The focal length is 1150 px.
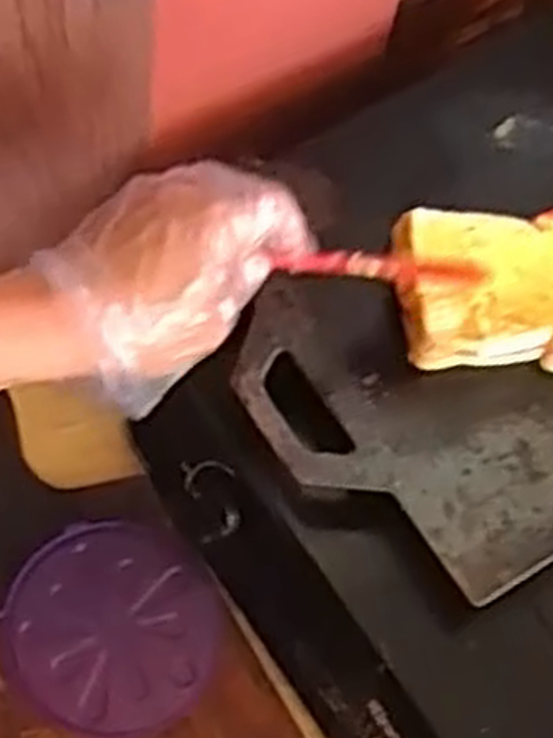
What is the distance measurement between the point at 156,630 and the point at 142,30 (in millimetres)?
358

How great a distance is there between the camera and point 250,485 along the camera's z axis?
0.743m

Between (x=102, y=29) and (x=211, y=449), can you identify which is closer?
(x=102, y=29)

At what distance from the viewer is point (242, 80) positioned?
75.4 cm

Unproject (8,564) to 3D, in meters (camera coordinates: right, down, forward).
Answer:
(-0.178, 0.130, 0.745)

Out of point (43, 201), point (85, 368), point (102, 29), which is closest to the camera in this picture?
point (85, 368)

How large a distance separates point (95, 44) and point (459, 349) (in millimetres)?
261

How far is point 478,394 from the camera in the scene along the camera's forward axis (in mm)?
674

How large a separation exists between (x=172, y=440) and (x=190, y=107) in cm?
21.4

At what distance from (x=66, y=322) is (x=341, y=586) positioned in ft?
0.977

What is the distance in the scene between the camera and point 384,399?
664 millimetres

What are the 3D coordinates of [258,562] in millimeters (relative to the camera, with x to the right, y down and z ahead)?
(-12, 127, 741)

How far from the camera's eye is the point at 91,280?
0.520 m

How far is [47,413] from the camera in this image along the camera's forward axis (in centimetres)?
78.7

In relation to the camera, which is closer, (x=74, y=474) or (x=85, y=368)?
(x=85, y=368)

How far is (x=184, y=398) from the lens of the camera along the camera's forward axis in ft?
2.510

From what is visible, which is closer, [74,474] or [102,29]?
[102,29]

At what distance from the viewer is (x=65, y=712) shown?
691 mm

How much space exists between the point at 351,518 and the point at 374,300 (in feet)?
0.466

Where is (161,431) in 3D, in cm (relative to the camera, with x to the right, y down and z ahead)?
(-7.8, 4.2, 77.3)

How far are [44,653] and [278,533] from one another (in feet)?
0.554

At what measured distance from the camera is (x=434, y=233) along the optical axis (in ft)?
2.223

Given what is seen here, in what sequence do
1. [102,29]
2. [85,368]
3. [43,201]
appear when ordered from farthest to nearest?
[43,201] → [102,29] → [85,368]
